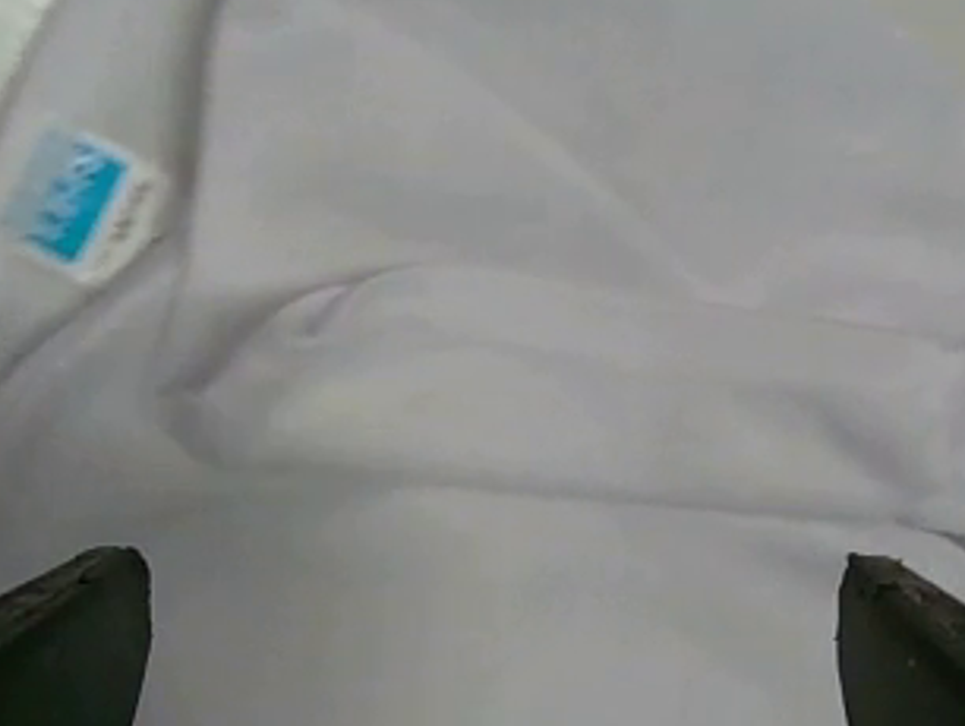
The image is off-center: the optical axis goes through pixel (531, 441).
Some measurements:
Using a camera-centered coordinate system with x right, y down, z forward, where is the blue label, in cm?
(-8.2, -4.7, 22.1)
